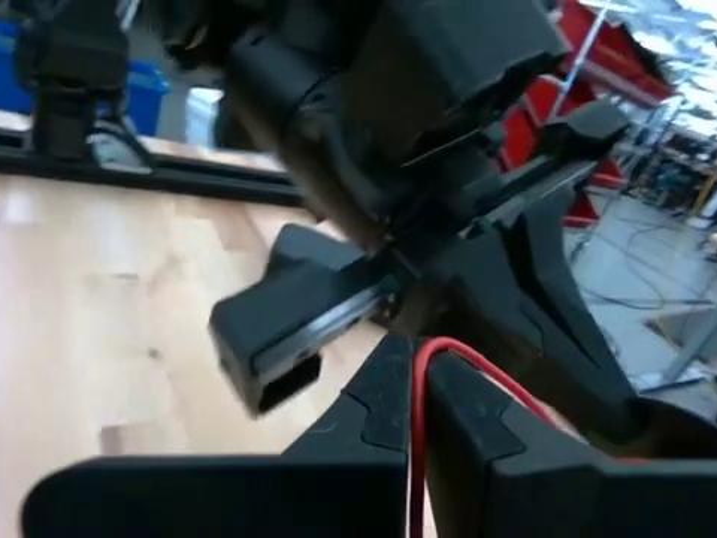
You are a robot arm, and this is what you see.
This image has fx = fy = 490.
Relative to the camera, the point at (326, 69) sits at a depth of 19 cm.
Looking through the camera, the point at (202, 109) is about 157 cm away.
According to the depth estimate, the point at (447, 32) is 12 cm from the camera.
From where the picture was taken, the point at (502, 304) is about 15 cm away.
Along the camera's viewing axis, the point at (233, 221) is 54 cm out.
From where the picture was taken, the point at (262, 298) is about 13 cm away.
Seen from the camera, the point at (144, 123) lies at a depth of 170 cm.
